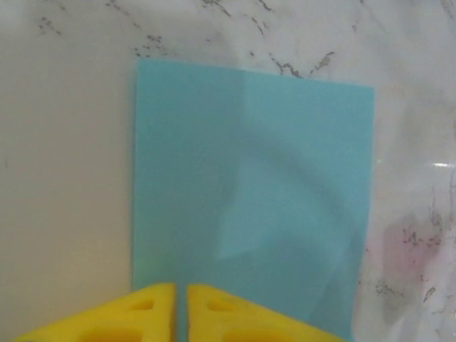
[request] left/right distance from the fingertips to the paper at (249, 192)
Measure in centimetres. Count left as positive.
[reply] -1.8
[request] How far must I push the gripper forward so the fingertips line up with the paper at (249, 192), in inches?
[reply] 0.9
